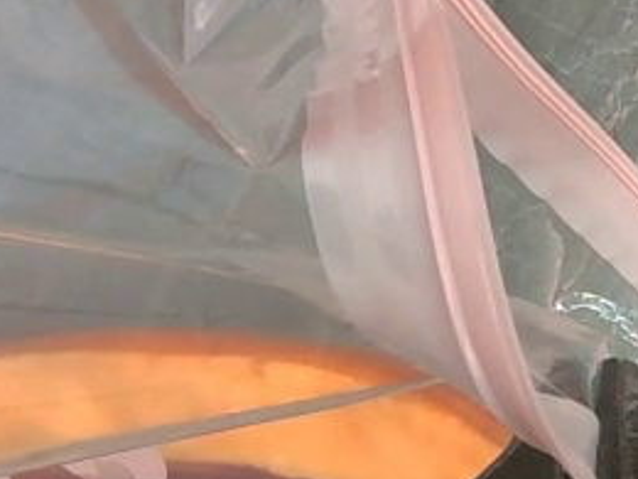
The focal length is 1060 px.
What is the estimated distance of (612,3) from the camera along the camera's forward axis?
318 millimetres

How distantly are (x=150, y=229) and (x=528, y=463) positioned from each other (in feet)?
0.76

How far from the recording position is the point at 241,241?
0.32 meters

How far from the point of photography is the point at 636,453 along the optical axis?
104 mm

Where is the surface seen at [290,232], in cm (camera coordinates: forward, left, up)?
(31.3, 0.6, 0.2)

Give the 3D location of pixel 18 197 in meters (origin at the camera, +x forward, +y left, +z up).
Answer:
(0.333, 0.081, 0.012)

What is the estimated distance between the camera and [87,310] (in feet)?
1.06

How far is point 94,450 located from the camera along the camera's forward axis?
0.998ft

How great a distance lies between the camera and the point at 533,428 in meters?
0.12

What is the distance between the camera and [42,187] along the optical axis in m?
0.33

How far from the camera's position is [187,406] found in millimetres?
304

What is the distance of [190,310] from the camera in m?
0.32

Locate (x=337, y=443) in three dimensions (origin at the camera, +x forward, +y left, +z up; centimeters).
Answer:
(29.2, -0.6, -5.4)
